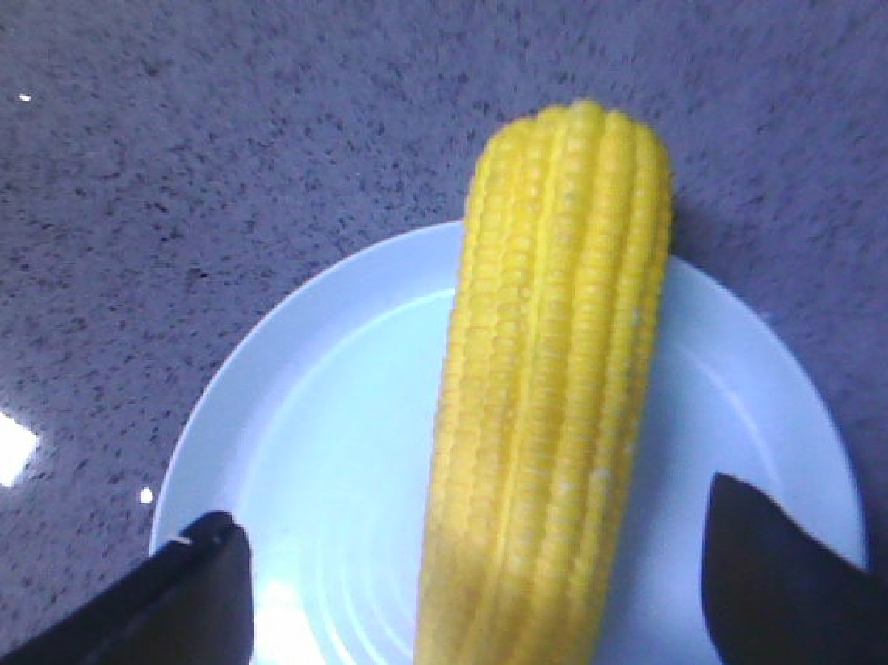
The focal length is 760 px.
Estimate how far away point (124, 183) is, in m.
0.283
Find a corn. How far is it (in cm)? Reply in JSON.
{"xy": [570, 194], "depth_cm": 16.7}
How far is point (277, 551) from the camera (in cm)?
22.2
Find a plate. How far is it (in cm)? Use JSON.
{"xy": [305, 441], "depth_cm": 23.0}
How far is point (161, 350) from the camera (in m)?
0.256
